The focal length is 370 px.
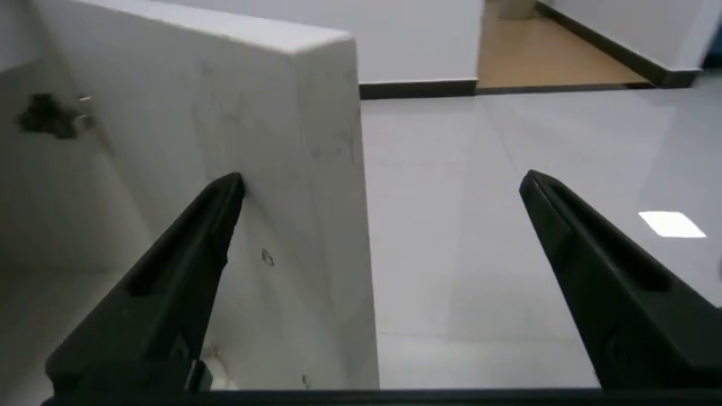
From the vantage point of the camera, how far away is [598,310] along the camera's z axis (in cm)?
8.1

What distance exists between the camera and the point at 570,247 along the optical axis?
0.090 metres

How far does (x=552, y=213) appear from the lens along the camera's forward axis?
0.320ft
